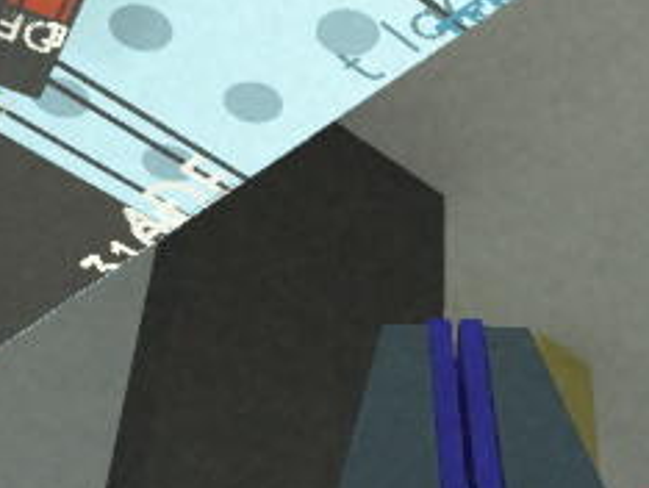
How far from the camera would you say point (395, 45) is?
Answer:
39 centimeters
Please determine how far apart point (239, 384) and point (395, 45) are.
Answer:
100 centimeters
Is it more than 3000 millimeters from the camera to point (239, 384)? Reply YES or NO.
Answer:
NO
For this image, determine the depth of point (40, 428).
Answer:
252 centimeters
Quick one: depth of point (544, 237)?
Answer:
188 centimeters
